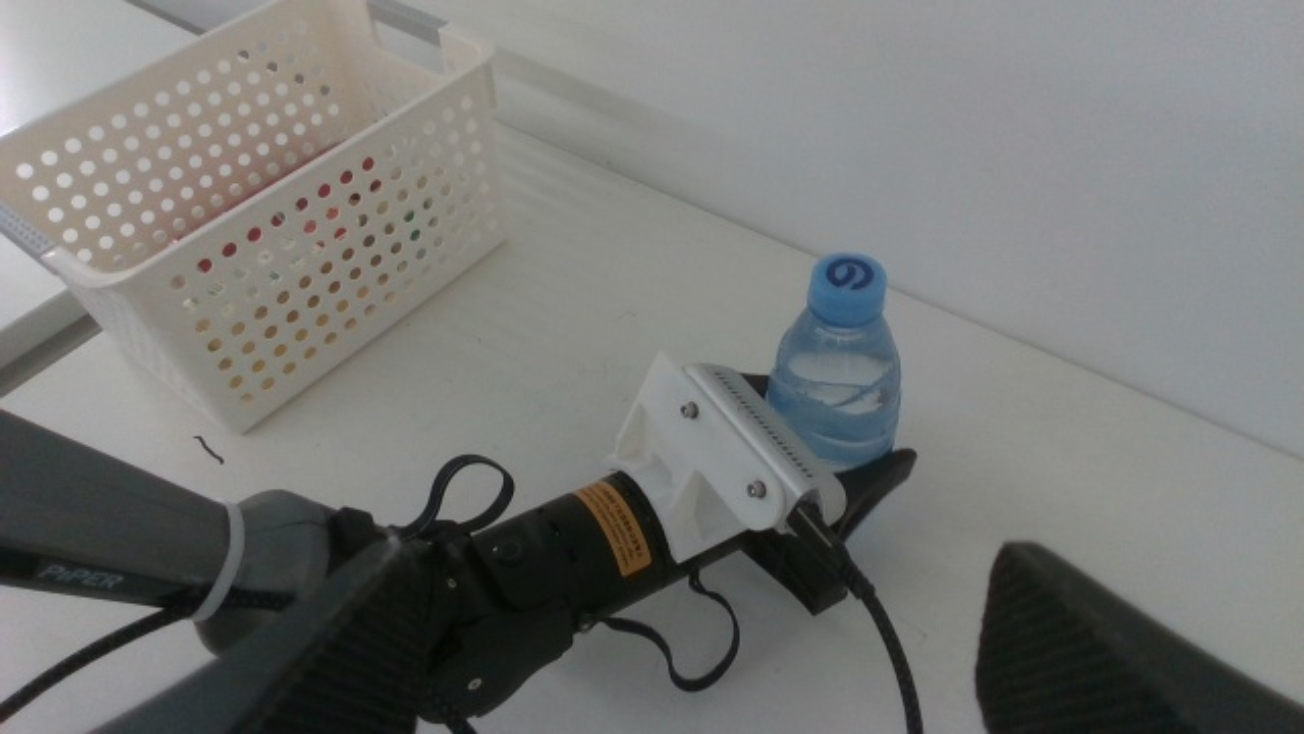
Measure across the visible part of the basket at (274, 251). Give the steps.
Physical span ≈ 26.6 cm
Edge pixels: (87, 311), (467, 36)
Apparent span = √((467 − 87)² + (311 − 36)²) = 469 px
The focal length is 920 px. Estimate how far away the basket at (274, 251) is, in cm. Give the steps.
Depth = focal length × physical span / apparent span = 920 × 26.6 / 469 = 52.2 cm
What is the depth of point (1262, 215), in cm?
43.6
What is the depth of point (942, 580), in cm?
47.4
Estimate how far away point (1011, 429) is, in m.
0.538
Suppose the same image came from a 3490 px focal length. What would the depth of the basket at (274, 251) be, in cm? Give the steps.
Depth = focal length × physical span / apparent span = 3490 × 26.6 / 469 = 197.9 cm
